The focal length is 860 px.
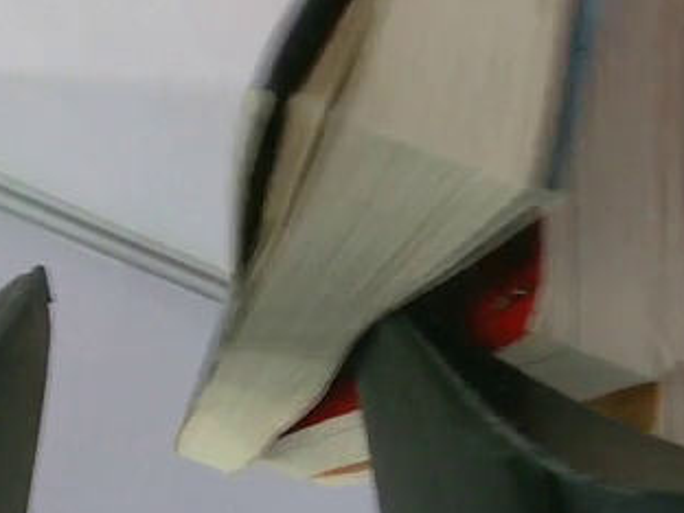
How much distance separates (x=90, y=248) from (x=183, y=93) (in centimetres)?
36.2

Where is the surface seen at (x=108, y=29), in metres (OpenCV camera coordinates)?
(-0.155, -0.151, 0.547)

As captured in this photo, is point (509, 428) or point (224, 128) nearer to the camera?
point (509, 428)

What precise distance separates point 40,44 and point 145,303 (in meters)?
0.387

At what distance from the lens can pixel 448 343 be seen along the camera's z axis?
0.113 metres

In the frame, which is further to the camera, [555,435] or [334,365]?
[334,365]

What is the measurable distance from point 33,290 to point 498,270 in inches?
2.75

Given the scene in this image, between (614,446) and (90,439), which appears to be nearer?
(614,446)

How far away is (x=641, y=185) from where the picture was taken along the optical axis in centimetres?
13.4

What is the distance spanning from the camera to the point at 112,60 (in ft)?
1.913

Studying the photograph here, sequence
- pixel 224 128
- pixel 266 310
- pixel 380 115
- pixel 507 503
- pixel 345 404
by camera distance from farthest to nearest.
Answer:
pixel 224 128 → pixel 345 404 → pixel 266 310 → pixel 380 115 → pixel 507 503

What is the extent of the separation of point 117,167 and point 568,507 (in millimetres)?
735

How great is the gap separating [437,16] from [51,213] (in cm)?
84.0

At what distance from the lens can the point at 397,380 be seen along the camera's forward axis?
0.392 feet

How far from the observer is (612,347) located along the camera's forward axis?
0.405 feet

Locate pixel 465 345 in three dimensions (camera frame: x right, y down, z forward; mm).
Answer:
(15, 11, 112)

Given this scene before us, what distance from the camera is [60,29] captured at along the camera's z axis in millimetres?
564

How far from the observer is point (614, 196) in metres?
0.130

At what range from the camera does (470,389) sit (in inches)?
3.81

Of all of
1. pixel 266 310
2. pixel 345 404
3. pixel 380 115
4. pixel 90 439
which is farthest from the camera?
pixel 90 439

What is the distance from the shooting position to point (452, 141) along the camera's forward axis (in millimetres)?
102

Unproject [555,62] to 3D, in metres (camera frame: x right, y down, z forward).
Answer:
(0.026, -0.024, 0.108)

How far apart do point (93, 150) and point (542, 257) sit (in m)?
0.677
